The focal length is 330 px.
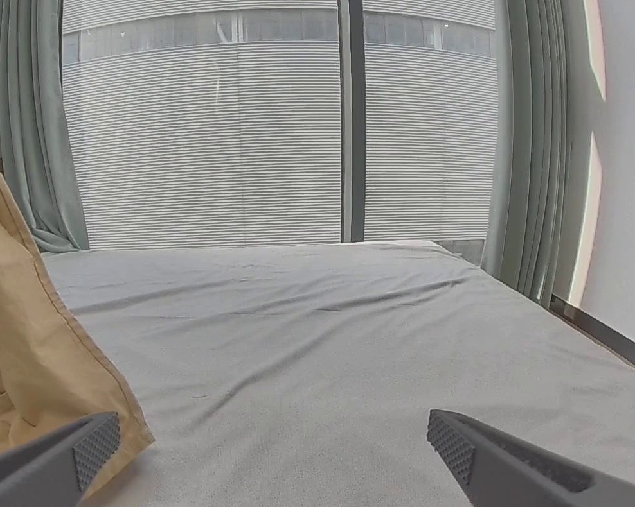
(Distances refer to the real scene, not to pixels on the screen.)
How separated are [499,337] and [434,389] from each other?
27.1 centimetres

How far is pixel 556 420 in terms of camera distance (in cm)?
44.5

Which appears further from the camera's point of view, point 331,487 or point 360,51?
point 360,51

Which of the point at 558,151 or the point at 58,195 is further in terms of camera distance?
the point at 558,151

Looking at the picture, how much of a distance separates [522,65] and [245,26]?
1321 mm

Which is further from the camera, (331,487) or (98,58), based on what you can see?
(98,58)

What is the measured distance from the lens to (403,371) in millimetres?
603

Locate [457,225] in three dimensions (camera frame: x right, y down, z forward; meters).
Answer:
(0.702, -0.137, 1.624)

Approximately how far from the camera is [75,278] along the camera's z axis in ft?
3.242

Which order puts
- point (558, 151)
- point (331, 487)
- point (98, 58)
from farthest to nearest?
point (558, 151), point (98, 58), point (331, 487)

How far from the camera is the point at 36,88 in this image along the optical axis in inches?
41.01

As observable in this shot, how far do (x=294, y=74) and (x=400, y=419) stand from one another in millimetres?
1463

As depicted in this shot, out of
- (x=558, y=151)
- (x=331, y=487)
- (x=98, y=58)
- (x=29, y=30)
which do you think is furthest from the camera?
(x=558, y=151)

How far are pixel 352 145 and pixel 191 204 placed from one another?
31.38 inches

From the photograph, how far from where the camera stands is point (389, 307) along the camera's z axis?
2.881ft

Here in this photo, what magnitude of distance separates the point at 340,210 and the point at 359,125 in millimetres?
419

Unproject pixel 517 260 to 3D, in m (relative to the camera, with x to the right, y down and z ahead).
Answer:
(1.015, 0.039, 1.580)

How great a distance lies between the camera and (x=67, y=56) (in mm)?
1193

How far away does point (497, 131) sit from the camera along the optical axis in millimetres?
1488

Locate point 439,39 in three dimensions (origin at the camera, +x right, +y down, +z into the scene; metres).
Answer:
(0.607, -1.005, 1.387)

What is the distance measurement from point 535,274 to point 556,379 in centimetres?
127.1

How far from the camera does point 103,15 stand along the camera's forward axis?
46.35 inches

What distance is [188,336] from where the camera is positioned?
698mm
